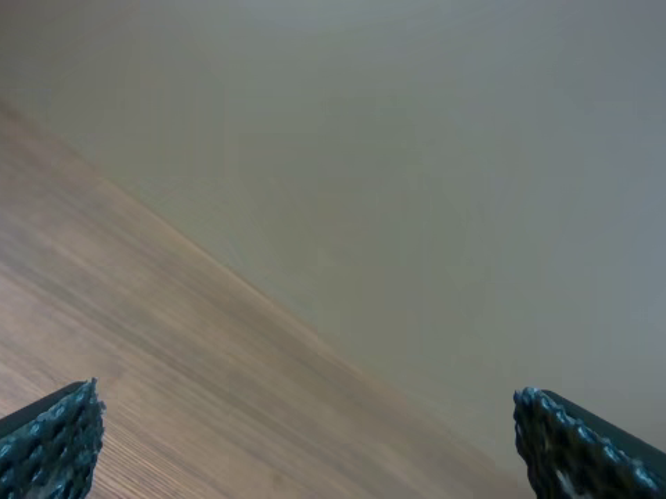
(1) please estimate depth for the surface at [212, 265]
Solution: 24.6 inches
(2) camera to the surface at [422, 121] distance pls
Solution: 22.5 inches
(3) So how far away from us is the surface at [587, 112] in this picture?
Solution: 22.1 inches
